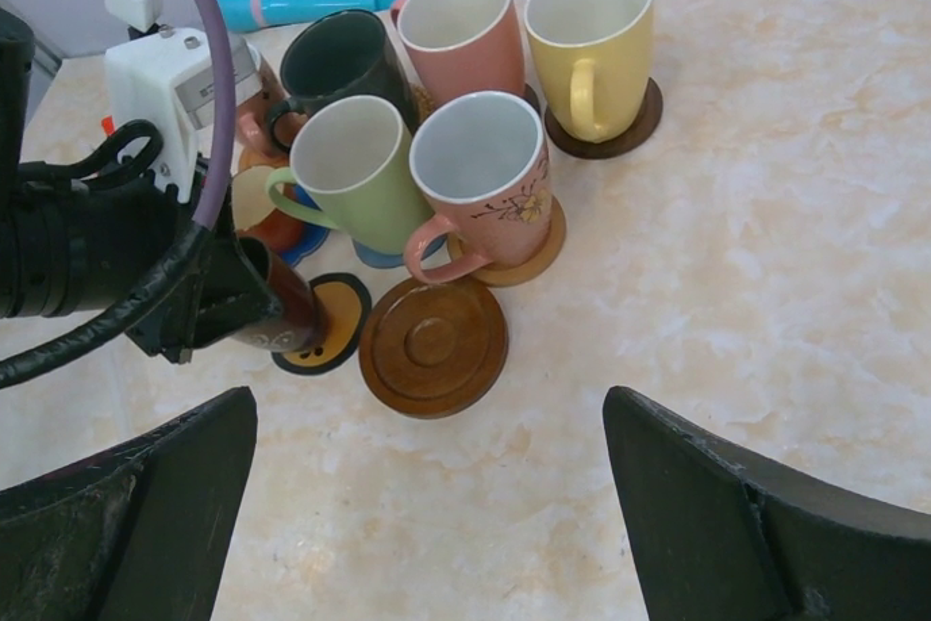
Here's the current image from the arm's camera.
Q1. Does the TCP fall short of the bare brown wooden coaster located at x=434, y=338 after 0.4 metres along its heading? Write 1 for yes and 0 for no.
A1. 0

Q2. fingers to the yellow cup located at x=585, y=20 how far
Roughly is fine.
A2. approx. 0.36 metres

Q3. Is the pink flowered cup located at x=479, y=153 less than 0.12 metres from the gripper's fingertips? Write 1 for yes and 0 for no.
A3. 0

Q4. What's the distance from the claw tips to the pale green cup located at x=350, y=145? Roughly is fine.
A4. approx. 0.31 metres

